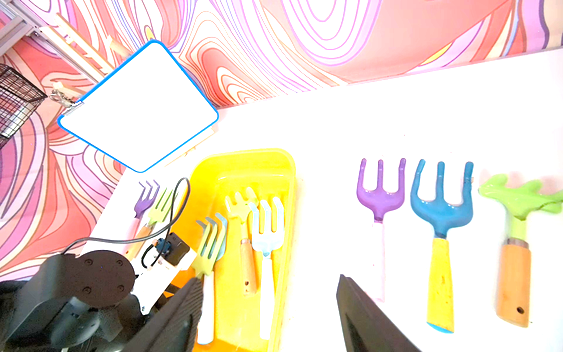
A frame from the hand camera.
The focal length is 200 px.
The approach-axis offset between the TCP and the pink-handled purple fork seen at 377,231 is seven inches.
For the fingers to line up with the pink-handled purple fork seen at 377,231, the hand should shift six inches right.
